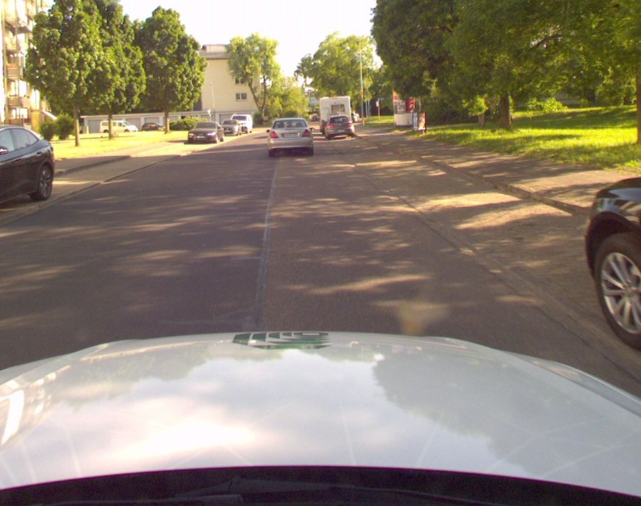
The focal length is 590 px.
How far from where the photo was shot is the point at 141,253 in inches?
268

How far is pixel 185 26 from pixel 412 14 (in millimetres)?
37842

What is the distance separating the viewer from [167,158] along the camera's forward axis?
2456 centimetres

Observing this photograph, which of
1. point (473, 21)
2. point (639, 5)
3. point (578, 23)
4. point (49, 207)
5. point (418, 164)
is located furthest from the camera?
point (418, 164)

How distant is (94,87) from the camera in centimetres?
3019

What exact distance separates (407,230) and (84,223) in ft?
16.3

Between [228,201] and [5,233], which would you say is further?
[228,201]

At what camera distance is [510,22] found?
1367cm

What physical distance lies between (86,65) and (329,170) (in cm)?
1936

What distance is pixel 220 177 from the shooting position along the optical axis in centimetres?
1518

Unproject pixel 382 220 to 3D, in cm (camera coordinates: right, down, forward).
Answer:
(88, -49, 872)

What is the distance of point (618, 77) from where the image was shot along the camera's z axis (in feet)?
44.3

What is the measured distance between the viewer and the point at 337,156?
20.8 metres

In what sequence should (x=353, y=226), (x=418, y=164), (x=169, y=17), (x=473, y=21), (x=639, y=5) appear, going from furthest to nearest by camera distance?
(x=169, y=17), (x=418, y=164), (x=473, y=21), (x=639, y=5), (x=353, y=226)

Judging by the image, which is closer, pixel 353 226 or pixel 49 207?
pixel 353 226

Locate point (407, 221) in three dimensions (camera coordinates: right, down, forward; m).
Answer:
(1.22, -0.47, 8.58)

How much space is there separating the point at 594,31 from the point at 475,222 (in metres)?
7.26

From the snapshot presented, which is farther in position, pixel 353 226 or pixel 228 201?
pixel 228 201

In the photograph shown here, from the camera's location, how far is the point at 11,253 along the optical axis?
24.0 feet

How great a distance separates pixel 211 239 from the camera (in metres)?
7.47

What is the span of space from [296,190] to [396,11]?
12.4m

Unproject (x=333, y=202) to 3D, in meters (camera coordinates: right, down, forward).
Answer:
(0.21, -0.91, 10.69)

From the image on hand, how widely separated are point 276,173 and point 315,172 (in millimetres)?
1056
